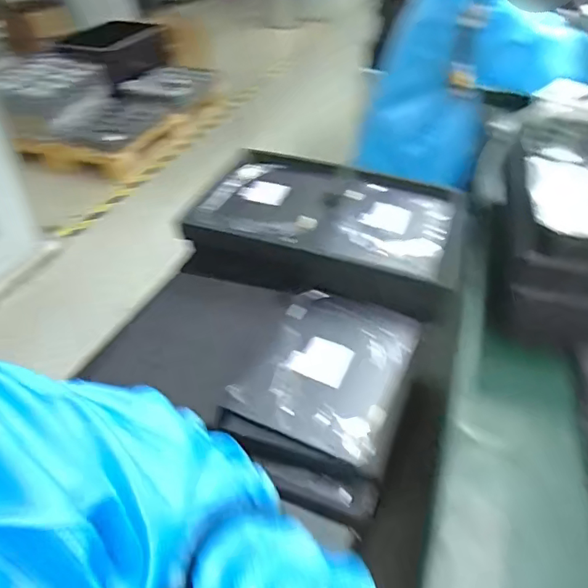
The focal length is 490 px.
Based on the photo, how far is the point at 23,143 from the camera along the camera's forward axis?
6.785 ft

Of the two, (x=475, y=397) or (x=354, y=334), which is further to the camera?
(x=354, y=334)

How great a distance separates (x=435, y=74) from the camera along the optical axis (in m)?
1.22

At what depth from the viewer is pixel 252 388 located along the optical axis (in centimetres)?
60.9

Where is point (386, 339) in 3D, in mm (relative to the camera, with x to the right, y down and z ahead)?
(126, 63, 680)

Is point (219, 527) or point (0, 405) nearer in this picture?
point (0, 405)

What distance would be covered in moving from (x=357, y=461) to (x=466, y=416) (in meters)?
0.13

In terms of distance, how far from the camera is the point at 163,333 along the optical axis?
682 mm

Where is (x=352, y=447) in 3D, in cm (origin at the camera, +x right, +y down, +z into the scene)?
(6.5, 17.2, 55.1)

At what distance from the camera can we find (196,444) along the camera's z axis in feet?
1.22

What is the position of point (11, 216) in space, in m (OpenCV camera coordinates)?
(-0.875, -0.239, 1.476)

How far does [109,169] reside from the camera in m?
2.11

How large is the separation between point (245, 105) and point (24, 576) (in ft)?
8.68

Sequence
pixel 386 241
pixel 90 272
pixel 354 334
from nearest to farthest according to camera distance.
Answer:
pixel 354 334
pixel 386 241
pixel 90 272

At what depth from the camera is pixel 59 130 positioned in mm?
2096

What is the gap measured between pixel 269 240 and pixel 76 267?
1.23m

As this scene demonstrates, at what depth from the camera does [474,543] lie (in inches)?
17.03

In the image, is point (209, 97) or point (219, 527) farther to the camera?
point (209, 97)

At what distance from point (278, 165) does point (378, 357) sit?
46.2 centimetres

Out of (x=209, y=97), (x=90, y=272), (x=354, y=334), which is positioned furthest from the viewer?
(x=209, y=97)

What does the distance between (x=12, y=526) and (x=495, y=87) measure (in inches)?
49.56

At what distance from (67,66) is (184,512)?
2315 millimetres

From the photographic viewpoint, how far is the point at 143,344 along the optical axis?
670 millimetres
